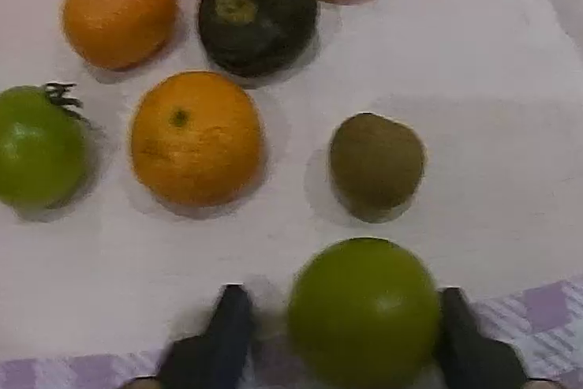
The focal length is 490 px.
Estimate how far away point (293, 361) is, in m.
0.121
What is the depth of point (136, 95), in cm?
15.1
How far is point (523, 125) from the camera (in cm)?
15.0
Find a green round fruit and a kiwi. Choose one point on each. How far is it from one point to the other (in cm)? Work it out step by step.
Green round fruit: pixel (363, 313), depth ≈ 9.7 cm
Kiwi: pixel (375, 155), depth ≈ 12.3 cm
Gap in the image plane ≈ 3.4 cm
Depth gap = 12.3 - 9.7 = 2.6 cm
Straight-line distance = √(gap in the image plane² + depth gap²) = √(3.4² + 2.6²) = 4.3 cm
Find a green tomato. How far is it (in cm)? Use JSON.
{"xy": [30, 144], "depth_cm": 11.4}
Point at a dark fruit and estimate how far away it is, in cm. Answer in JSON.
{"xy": [258, 18], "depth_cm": 13.9}
